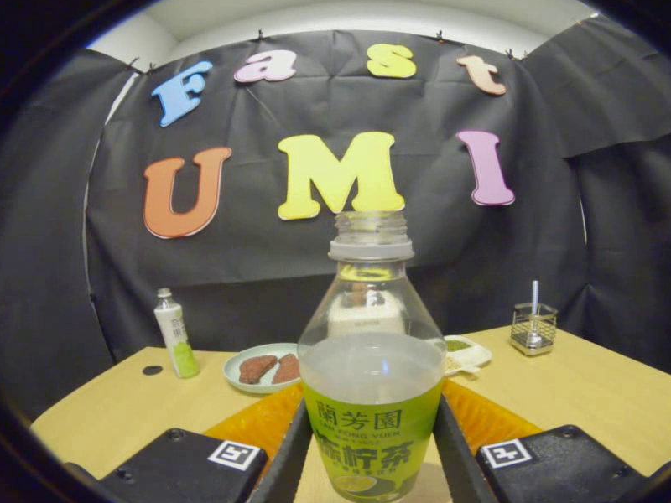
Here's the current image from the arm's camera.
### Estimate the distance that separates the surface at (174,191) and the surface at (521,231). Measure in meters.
1.06 m

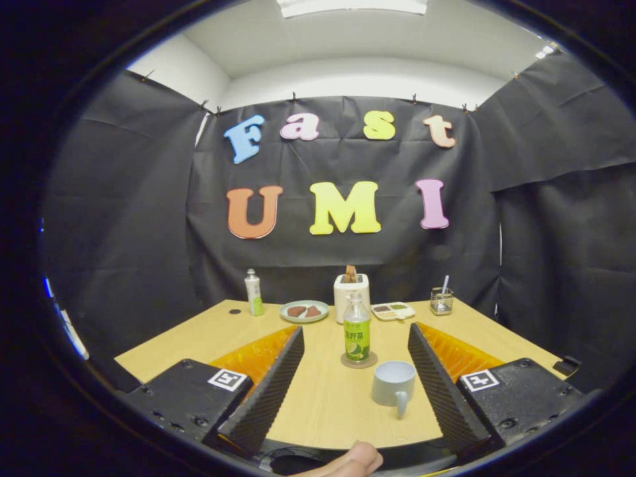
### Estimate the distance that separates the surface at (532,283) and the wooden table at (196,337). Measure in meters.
1.43 m

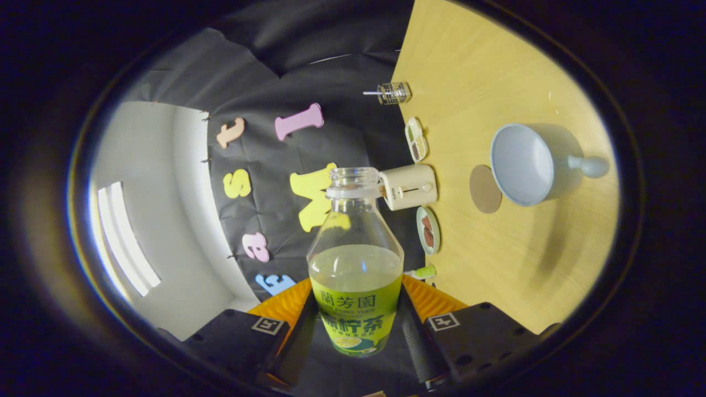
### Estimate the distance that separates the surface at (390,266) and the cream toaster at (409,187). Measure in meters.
0.46 m

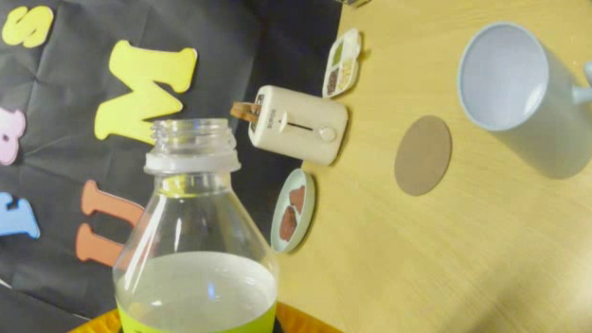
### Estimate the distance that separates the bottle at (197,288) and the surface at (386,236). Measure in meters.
0.34 m

